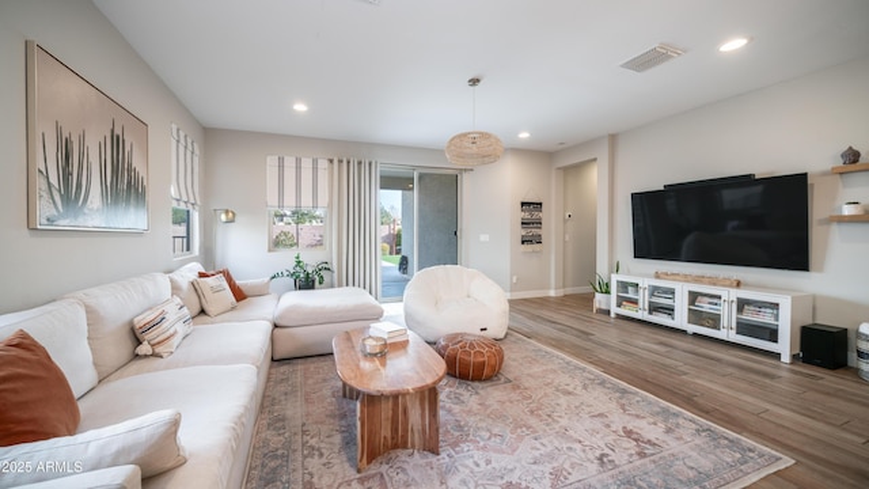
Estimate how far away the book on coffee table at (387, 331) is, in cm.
226.8
